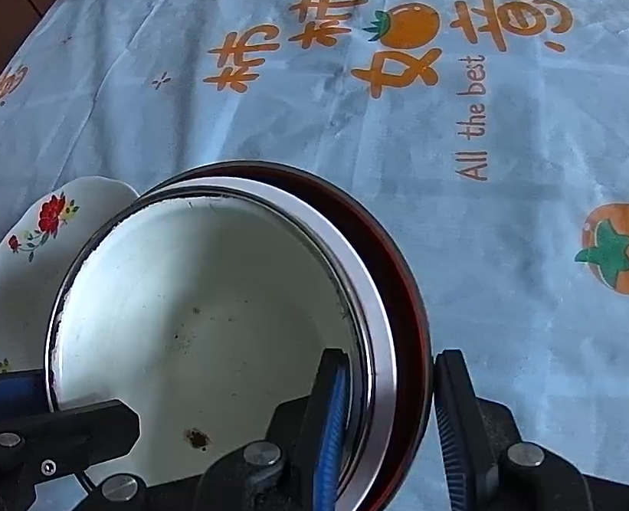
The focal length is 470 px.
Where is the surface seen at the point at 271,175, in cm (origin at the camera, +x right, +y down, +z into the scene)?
(-1.4, -2.5, 14.7)

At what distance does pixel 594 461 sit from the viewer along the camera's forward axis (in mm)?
173

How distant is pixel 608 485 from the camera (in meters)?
0.067

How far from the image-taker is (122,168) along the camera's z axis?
1.127 feet

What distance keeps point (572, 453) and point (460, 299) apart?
9.5cm

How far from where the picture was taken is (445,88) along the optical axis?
0.284 m

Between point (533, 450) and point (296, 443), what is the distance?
0.151 ft

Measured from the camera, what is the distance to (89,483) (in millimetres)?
133

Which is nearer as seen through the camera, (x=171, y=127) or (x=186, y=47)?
(x=171, y=127)

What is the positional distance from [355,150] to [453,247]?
0.090 metres

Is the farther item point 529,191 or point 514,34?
point 514,34

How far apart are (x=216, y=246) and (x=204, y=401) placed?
0.196 feet

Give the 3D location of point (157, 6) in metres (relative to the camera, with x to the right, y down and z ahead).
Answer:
(-0.185, -0.272, 0.453)

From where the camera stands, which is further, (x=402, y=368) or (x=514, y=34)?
(x=514, y=34)

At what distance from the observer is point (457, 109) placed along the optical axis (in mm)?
275

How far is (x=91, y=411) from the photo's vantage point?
0.129 metres

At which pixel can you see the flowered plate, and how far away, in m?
(27,234), 0.292 m

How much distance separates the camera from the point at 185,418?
0.169 meters
